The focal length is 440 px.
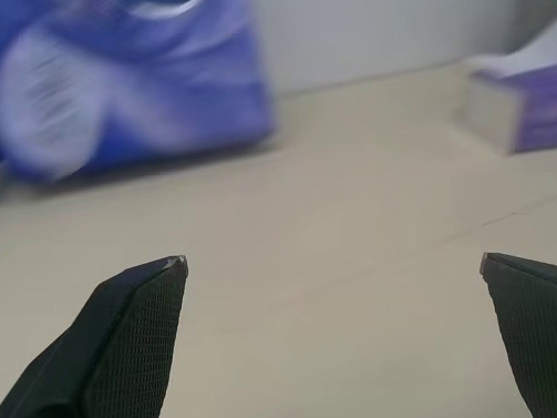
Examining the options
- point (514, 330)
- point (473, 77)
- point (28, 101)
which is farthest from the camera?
point (473, 77)

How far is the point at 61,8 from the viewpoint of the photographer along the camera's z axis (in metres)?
0.388

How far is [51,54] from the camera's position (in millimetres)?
386

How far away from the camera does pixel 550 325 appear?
0.241ft

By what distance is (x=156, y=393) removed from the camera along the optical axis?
0.081 metres

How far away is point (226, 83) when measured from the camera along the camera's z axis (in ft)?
1.399

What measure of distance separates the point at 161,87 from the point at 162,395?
1.203 feet

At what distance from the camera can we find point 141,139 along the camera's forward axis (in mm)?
404

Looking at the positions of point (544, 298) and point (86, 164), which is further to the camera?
point (86, 164)

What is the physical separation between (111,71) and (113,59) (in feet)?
0.036

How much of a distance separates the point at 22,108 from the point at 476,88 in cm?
44.3

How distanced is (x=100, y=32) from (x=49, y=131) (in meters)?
0.097

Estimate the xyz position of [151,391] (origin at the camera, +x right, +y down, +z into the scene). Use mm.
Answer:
(-23, 33, 78)

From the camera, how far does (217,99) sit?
0.424 metres

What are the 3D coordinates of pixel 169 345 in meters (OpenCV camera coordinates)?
(-0.023, 0.029, 0.092)

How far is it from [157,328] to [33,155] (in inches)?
14.06

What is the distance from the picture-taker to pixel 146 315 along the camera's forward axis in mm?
79

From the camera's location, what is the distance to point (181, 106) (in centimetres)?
41.4

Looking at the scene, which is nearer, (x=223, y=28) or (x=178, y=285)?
(x=178, y=285)

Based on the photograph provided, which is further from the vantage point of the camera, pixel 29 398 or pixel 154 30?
pixel 154 30

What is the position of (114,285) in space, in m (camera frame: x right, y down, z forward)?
(-0.029, 0.014, 0.078)

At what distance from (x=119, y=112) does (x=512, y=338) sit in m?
0.383

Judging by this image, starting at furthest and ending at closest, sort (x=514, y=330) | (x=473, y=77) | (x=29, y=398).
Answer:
(x=473, y=77), (x=514, y=330), (x=29, y=398)
